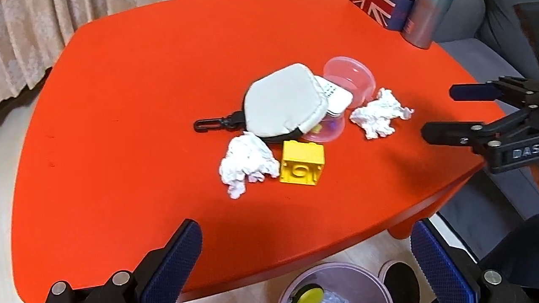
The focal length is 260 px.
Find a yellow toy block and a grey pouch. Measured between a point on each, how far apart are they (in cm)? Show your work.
Yellow toy block: at (303, 164), depth ~ 20.3 cm
Grey pouch: at (285, 107), depth ~ 22.2 cm
Difference across the image ~ 5.1 cm
Depth difference = 22.2 - 20.3 = 1.9 cm
Straight-line distance = sqrt(difference across the image**2 + depth difference**2) = sqrt(5.1**2 + 1.9**2) = 5.4 cm
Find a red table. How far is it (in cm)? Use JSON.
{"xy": [135, 103], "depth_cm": 23.8}
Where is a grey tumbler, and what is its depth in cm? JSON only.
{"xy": [428, 10], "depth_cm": 39.6}
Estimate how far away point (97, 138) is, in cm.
20.0
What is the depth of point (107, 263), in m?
0.140
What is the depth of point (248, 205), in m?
0.198
